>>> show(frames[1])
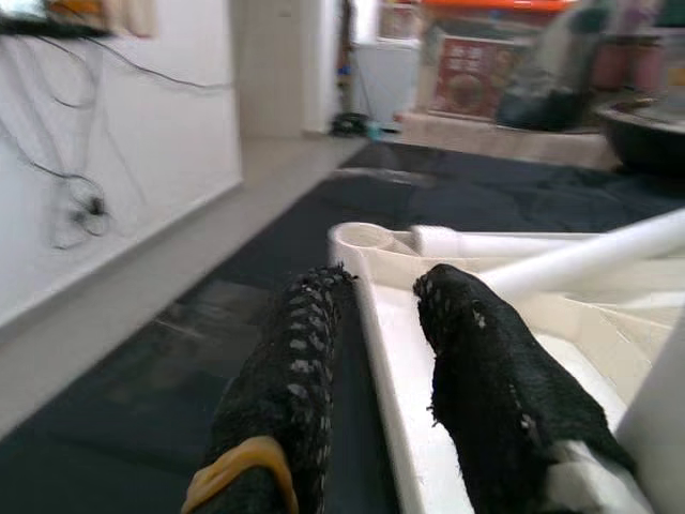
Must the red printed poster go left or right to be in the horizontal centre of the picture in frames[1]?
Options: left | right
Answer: left
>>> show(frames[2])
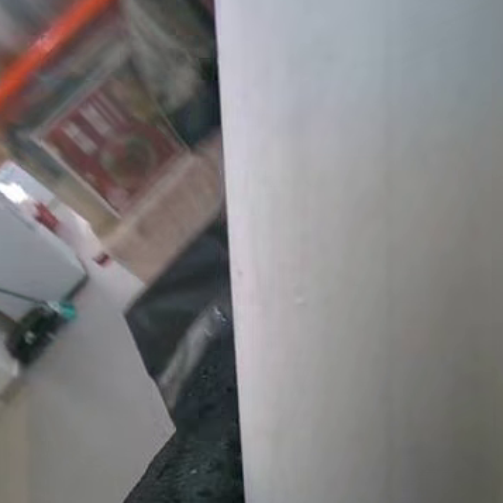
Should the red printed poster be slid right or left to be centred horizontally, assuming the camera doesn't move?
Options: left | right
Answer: right
